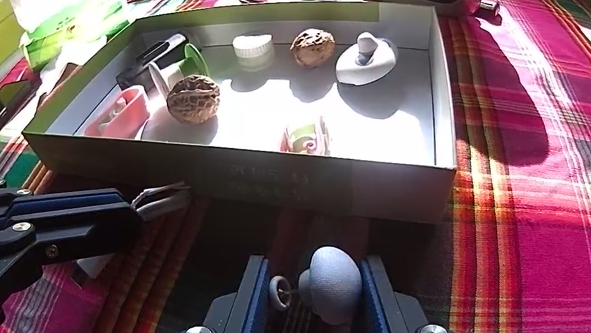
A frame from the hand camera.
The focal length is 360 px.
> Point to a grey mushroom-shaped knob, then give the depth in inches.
335,291, 4.0 inches
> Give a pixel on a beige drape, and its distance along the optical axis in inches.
not in this picture
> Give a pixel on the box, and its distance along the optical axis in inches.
256,177, 5.7 inches
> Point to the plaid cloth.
575,165
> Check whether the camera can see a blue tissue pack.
nope
